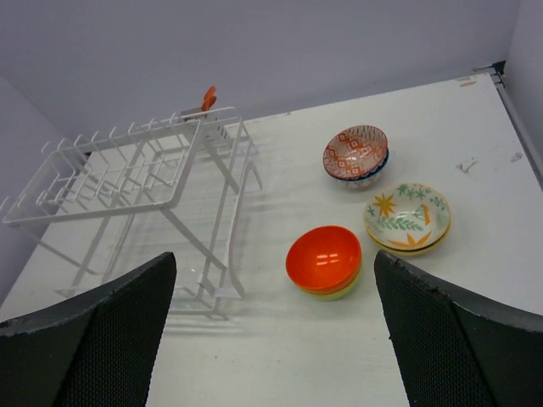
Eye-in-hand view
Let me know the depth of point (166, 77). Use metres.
about 0.824 metres
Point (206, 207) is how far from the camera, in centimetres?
about 73.0 centimetres
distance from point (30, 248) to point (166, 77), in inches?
about 22.7 inches
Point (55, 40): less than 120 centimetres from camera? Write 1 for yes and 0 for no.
1
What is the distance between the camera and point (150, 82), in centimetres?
about 83.9 centimetres
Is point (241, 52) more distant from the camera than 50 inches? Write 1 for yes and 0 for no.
0
